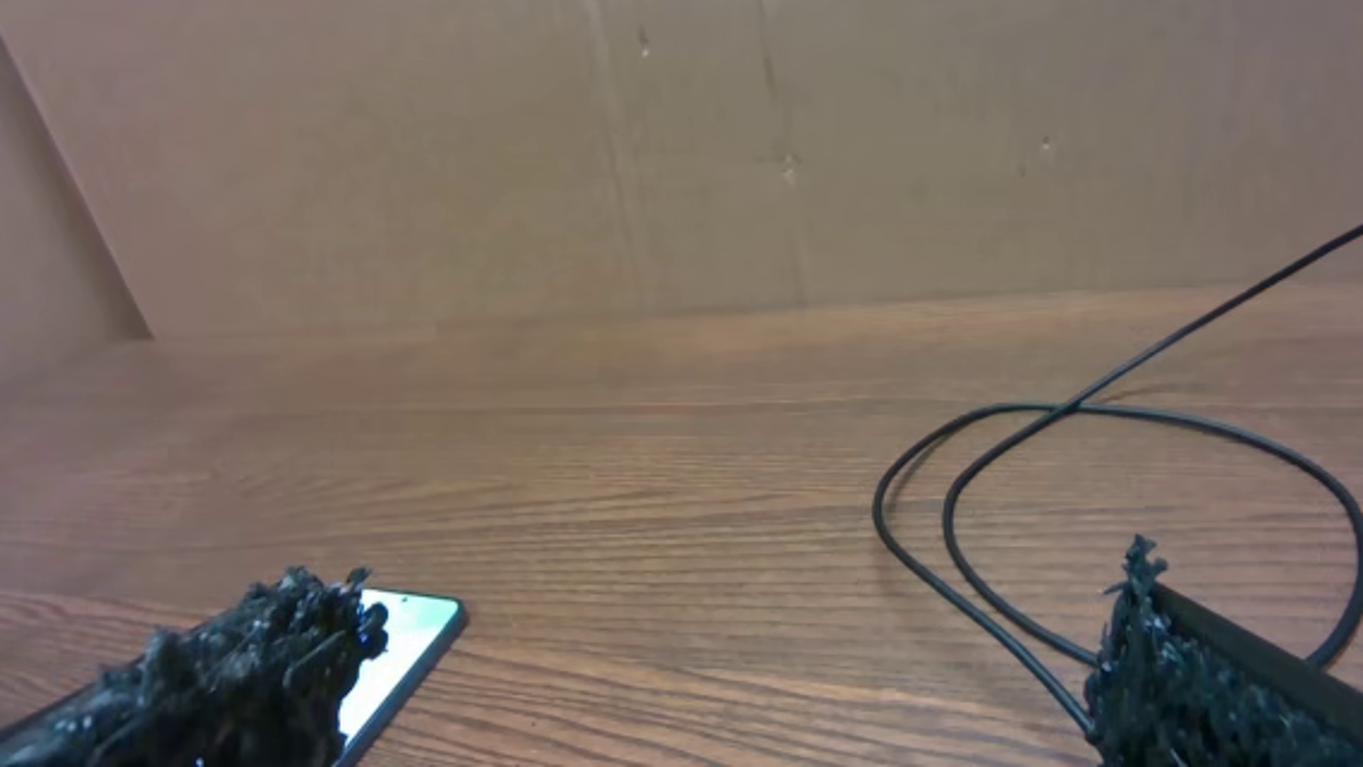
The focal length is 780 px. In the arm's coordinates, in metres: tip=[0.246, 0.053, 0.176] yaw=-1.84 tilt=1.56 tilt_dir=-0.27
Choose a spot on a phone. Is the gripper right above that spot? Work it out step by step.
Phone: pixel (425, 619)
Spot straight below the gripper: below the image
Error right in the image ≈ -0.186 m
Error up in the image ≈ 0.208 m
Image right, in the arm's axes = (cos(yaw), sin(yaw)) = (cos(-1.84), sin(-1.84)) = (-0.266, -0.964)
Image up, in the arm's axes = (-sin(yaw), cos(yaw)) = (0.964, -0.266)
Move = error right × image right + error up × image up = -0.186 × (-0.266, -0.964) + 0.208 × (0.964, -0.266) = (0.250, 0.124) m
New position = tip + move = (0.246, 0.053) + (0.250, 0.124) = (0.496, 0.177) m
Length of the move = √(0.250² + 0.124²) = 0.279 m
Lined up (within 0.02 m)? 0.279 ≥ 0.02, so no
